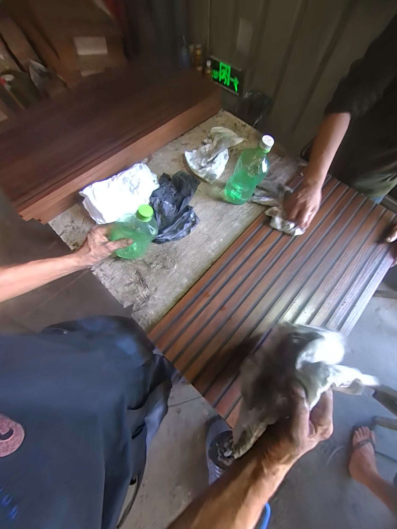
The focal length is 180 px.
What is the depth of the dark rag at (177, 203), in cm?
58.0
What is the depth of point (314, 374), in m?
0.292
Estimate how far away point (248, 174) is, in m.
0.475
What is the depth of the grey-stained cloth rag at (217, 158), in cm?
65.5
